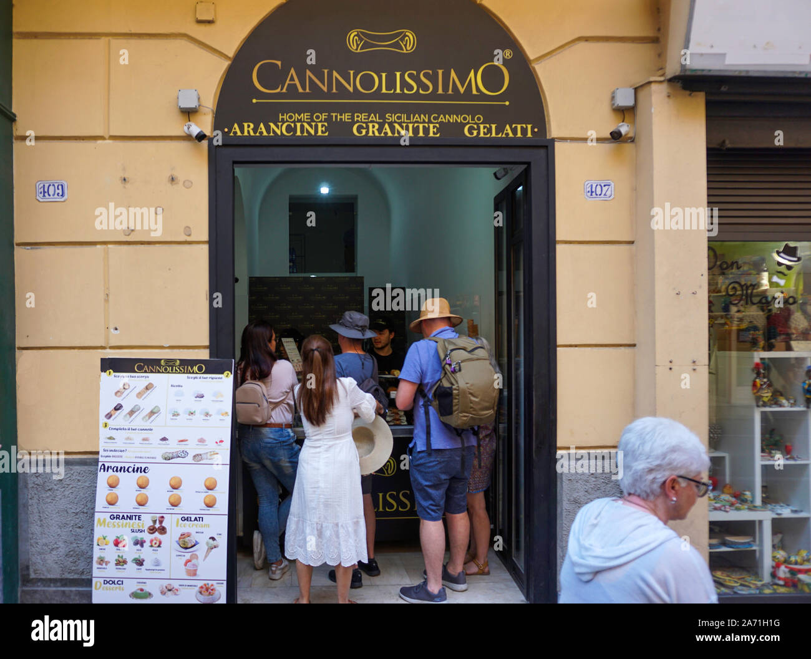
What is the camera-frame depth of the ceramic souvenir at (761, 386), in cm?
421.5
